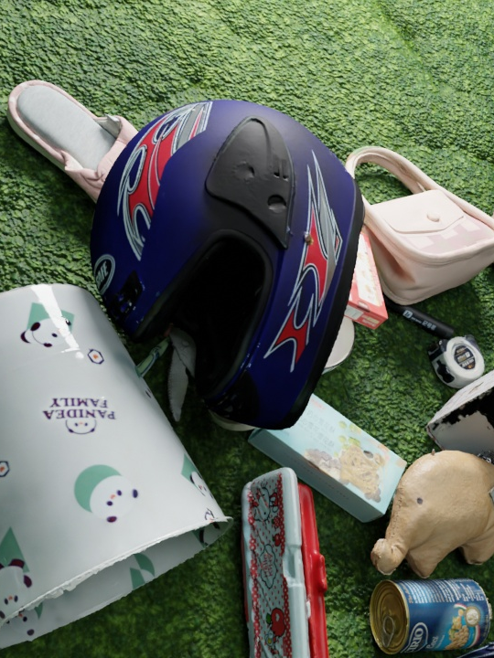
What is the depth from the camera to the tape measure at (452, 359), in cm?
110.6
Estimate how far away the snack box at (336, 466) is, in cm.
95.4
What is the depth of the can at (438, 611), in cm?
91.3
